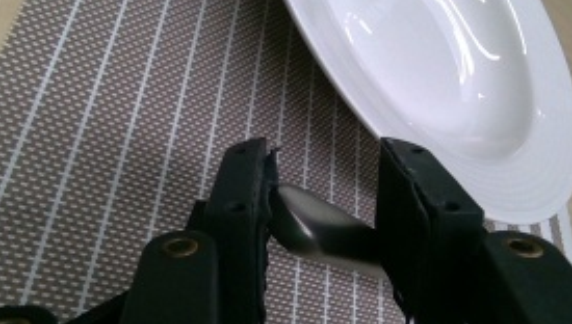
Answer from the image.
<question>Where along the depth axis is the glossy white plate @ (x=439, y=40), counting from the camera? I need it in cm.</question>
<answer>24.8 centimetres.</answer>
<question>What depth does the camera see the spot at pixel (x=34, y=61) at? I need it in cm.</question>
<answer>12.5 centimetres.</answer>
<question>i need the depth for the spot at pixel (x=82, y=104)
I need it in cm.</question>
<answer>12.8 centimetres.</answer>
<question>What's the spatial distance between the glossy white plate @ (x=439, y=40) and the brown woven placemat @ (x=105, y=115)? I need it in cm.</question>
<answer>18.8 centimetres.</answer>
